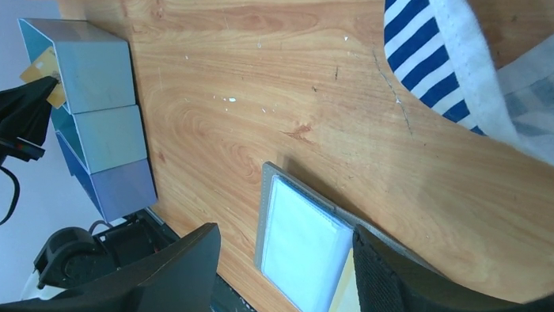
(1) Which way should a virtual pan shift the view, left or right, so that the striped cloth near (552, 104) drifts toward the edge?
Solution: left
(2) If the striped cloth near (552, 104) were pushed to the left in the image, would it end up nearer the photo's centre?
Solution: yes
